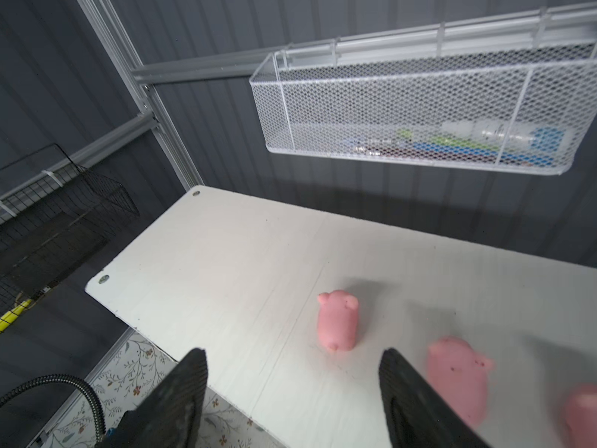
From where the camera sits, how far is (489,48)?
297 mm

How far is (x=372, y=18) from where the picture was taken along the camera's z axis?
0.353 m

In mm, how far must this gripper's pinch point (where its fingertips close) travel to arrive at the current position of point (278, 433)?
108

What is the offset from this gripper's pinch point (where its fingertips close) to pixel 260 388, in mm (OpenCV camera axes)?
(-25, 65, 92)

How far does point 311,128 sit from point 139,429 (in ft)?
1.164

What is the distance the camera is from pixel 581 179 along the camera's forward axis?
0.376 m

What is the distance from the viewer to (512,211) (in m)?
0.449

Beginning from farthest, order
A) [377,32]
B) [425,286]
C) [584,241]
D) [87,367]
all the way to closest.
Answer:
[87,367] → [584,241] → [377,32] → [425,286]

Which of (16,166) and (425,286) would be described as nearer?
(425,286)

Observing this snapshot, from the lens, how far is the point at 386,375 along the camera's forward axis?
0.090m

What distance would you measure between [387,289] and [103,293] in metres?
0.310

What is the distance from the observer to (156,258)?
308mm

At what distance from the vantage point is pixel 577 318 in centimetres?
17.8

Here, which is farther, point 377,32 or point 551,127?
point 377,32

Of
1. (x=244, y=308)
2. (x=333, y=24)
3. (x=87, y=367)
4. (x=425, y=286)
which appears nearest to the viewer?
(x=425, y=286)

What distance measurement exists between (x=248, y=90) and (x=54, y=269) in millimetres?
479

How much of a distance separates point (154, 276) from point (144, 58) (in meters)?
0.555

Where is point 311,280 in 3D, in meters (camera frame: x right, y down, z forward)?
(0.012, 0.051, 0.241)

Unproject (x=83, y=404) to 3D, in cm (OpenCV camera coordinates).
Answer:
(-47.6, 37.5, 55.5)

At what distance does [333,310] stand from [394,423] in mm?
107

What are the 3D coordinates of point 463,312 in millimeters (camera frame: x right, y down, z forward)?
(126, 63, 195)

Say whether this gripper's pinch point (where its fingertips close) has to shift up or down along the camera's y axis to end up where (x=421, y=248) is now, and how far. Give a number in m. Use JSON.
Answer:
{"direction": "up", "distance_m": 0.027}

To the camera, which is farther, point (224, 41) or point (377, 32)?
point (224, 41)

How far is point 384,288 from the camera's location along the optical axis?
0.221m

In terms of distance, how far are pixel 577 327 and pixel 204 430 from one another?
0.564 metres

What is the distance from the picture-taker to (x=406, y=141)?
0.340m

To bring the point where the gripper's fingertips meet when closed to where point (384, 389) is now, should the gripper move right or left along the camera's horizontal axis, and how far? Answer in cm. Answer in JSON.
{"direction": "right", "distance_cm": 3.4}
